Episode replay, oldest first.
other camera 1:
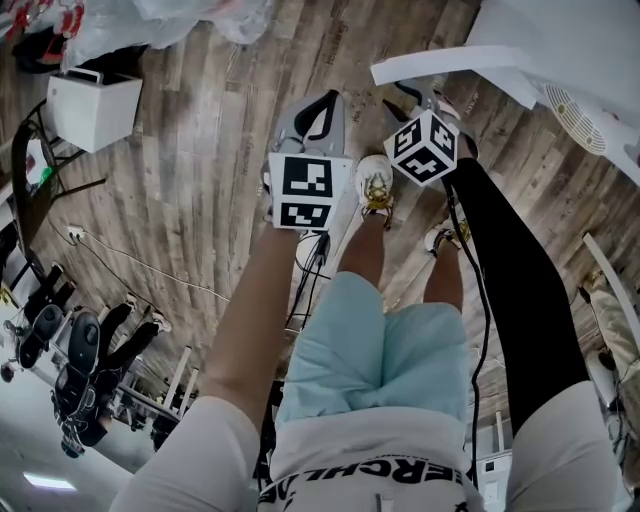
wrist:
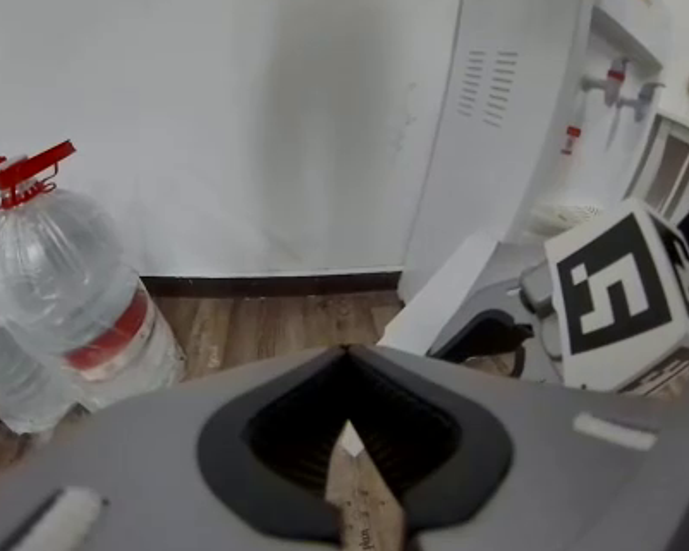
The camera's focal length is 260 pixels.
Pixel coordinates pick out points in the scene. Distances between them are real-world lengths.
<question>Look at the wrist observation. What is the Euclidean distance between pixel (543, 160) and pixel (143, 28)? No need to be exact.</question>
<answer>My estimate is 664mm.</answer>
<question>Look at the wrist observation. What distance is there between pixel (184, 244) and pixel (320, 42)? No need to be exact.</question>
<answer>Best guess: 537mm.</answer>
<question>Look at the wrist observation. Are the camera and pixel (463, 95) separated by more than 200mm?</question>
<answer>Yes.</answer>
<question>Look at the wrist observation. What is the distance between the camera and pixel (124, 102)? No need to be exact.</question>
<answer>About 319mm.</answer>
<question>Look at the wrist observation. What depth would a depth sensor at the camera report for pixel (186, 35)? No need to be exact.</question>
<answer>About 270mm from the camera.</answer>
